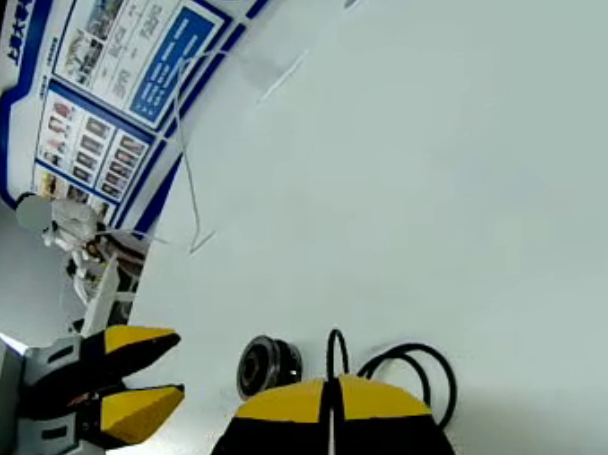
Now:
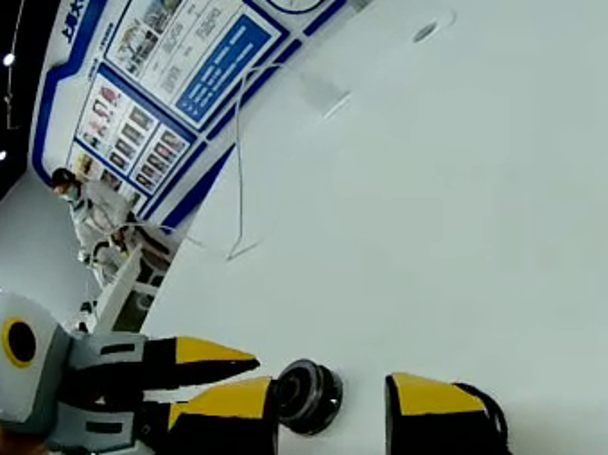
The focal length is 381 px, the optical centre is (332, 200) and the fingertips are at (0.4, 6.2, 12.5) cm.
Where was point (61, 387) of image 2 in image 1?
[20, 404]
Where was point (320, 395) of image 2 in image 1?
[279, 369]
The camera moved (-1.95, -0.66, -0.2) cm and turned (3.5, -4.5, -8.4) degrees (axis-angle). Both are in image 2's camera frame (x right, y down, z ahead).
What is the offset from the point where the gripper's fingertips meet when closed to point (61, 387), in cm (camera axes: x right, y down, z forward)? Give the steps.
Same point in image 1: (20, 404)
Lens distortion: too large to triangulate
Depth by eye ≈ 16.5 cm
Right of the camera ≈ -16.3 cm
Down from the camera ≈ 11.3 cm
From the fingertips = (right, down, depth) - fingertips = (-16.3, 11.3, 16.5) - (0.4, 6.2, 12.5) = (-16.7, 5.1, 4.0) cm
Would closing now pinch that exact spot? no
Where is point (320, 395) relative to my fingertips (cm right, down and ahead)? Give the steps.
Same point in image 1: (279, 369)
Lens distortion: too large to triangulate
Depth by eye ≈ 17.8 cm
Right of the camera ≈ -0.6 cm
Down from the camera ≈ 10.1 cm
From the fingertips = (right, down, depth) - fingertips = (-0.6, 10.1, 17.8) - (0.4, 6.2, 12.5) = (-1.0, 3.9, 5.3) cm
Would closing now pinch that exact spot? no
